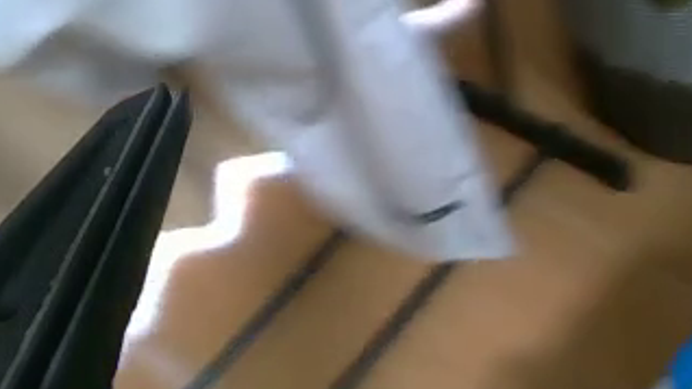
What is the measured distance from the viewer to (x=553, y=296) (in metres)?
0.882

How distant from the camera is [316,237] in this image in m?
0.987

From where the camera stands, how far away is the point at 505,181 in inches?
38.98

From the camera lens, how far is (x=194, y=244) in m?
1.043

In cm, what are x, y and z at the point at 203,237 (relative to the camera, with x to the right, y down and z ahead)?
(-20.4, 6.0, 104.3)

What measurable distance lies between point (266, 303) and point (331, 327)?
100 mm

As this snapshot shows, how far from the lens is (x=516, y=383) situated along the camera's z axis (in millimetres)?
836

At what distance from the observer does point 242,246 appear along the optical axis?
1.015 m

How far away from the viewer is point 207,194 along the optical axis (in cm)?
105.0

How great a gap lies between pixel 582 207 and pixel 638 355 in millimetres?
207

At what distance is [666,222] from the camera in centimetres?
88.7

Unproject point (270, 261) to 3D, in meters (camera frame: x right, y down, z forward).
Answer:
(-0.102, 0.090, 0.987)

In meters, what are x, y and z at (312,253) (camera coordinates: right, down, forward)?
(-0.045, 0.078, 0.977)

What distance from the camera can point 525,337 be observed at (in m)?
0.864

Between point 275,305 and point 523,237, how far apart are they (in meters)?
0.337
